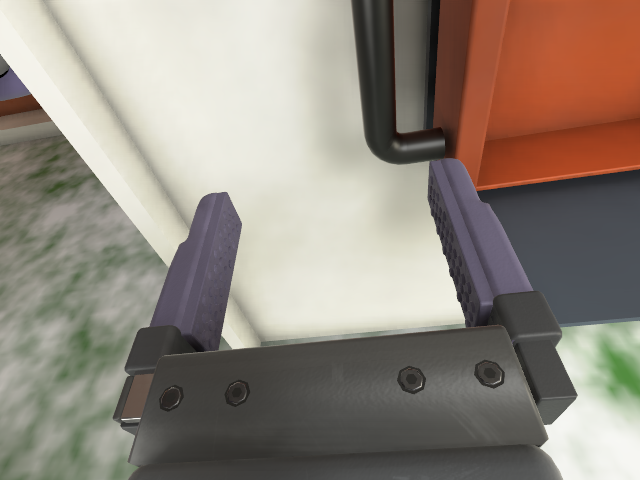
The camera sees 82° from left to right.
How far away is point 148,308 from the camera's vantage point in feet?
1.711

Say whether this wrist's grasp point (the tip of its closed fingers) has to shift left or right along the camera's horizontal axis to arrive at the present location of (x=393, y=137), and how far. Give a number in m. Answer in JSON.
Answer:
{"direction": "right", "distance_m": 0.032}

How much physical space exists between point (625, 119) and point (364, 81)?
160 mm

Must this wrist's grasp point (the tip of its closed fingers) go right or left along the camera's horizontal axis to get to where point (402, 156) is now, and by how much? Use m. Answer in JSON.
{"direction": "right", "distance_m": 0.038}

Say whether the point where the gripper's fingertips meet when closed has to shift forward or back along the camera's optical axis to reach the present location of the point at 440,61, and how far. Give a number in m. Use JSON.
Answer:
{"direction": "forward", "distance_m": 0.048}

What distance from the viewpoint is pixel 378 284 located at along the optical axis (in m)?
0.365

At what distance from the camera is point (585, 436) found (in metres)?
0.332

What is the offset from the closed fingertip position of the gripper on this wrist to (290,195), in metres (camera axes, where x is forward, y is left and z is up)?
(0.149, 0.025, 0.018)

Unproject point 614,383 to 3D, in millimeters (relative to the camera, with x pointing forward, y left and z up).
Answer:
(356, -287, -140)

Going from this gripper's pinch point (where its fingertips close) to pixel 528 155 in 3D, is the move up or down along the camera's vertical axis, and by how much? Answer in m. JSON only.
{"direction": "up", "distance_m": 0.030}

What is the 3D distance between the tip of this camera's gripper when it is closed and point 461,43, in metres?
0.081

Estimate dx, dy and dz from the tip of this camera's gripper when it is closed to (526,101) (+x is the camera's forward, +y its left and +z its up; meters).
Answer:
(0.067, -0.108, 0.058)

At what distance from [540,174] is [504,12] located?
90mm

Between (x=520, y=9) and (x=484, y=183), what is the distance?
0.258ft

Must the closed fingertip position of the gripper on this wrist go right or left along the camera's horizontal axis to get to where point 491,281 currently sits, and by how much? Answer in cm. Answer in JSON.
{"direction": "right", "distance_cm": 3.7}

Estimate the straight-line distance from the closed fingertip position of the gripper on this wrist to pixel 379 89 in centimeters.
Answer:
5.9

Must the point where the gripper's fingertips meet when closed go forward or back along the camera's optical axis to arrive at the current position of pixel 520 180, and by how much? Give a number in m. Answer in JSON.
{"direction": "forward", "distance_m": 0.058}

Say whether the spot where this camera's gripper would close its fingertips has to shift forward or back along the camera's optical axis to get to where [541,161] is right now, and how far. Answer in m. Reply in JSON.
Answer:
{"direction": "forward", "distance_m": 0.065}

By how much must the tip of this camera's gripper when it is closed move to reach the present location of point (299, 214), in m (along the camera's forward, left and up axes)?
(0.164, 0.019, 0.004)

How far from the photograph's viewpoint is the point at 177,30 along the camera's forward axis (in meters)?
0.193
